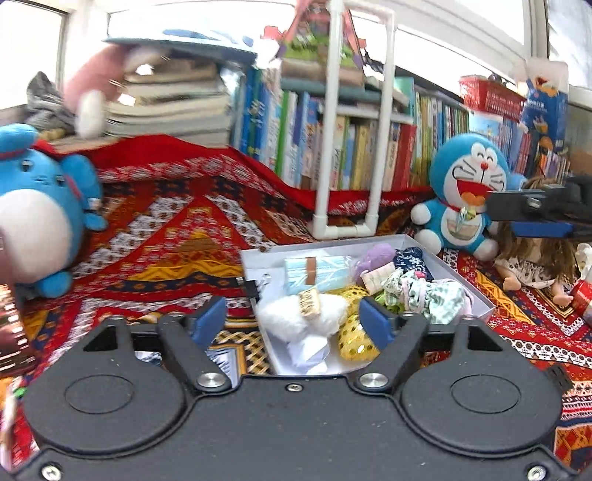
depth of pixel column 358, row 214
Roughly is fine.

53 centimeters, roughly.

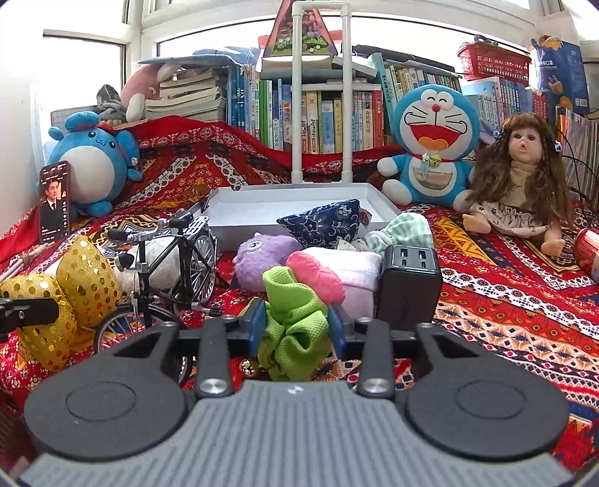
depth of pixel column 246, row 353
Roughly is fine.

9 centimeters, roughly.

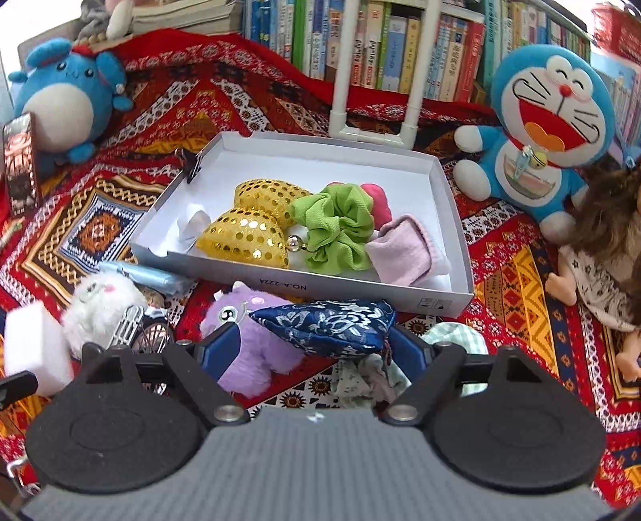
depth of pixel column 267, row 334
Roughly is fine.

19 centimeters, roughly.

